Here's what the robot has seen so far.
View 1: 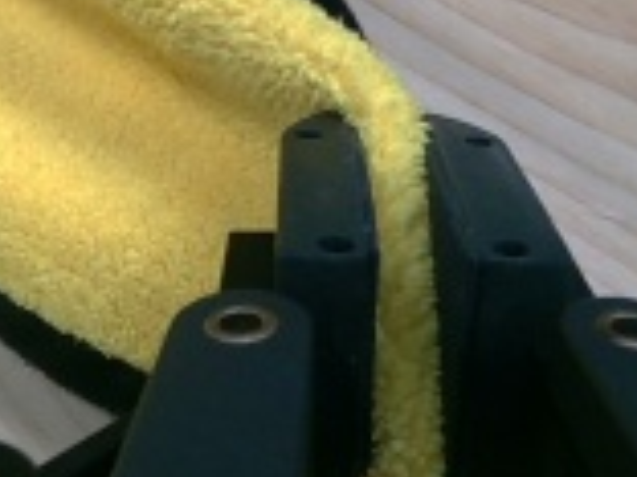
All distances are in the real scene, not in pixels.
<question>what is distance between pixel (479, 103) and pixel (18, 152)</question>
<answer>9.0cm.</answer>
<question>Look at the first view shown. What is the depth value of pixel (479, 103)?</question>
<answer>16.5cm.</answer>
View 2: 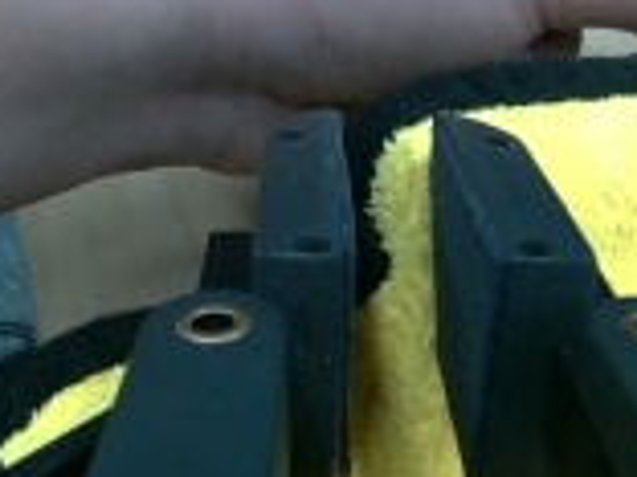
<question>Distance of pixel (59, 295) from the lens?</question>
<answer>26.7cm.</answer>
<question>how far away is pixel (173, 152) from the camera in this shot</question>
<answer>18.6cm.</answer>
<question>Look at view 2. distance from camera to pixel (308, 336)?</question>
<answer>8.1cm.</answer>
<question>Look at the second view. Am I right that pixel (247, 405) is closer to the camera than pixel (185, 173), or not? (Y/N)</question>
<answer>Y.</answer>
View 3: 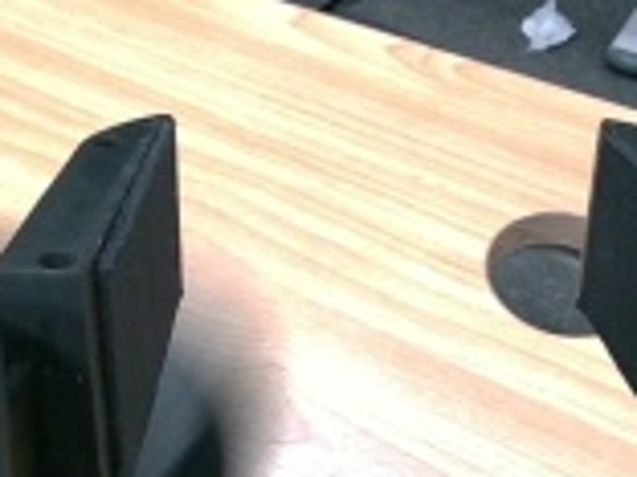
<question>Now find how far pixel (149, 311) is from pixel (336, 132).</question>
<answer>25.4cm.</answer>
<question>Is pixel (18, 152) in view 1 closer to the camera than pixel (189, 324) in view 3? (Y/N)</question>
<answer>Y.</answer>
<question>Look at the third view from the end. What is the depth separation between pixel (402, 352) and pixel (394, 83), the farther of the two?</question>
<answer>2.2cm.</answer>
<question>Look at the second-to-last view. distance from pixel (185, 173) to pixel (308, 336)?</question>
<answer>21.6cm.</answer>
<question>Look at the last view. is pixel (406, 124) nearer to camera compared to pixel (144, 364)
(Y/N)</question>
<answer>N.</answer>
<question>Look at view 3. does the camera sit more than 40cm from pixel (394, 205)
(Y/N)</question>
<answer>N.</answer>
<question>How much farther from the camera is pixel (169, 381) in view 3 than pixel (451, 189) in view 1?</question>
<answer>18.5cm.</answer>
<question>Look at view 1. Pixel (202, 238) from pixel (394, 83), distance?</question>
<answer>3.0cm.</answer>
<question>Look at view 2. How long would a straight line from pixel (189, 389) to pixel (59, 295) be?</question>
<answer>21.1cm.</answer>
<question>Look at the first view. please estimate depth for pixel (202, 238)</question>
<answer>10.5cm.</answer>
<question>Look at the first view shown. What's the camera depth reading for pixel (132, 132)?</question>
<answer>10.9cm.</answer>
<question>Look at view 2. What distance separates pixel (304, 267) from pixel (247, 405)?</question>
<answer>1.8cm.</answer>
